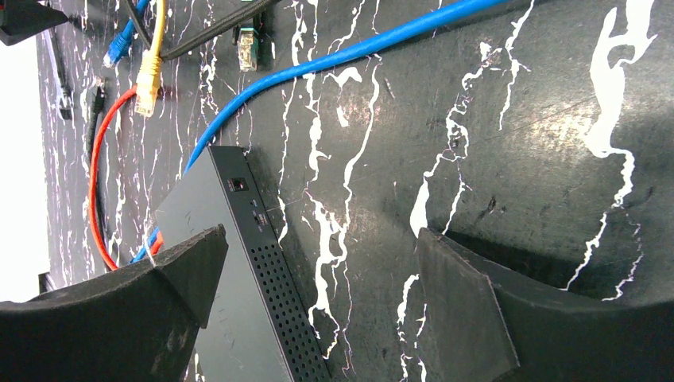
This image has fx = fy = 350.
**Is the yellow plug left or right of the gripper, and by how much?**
left by 12.8cm

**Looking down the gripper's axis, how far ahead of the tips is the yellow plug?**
14.2cm

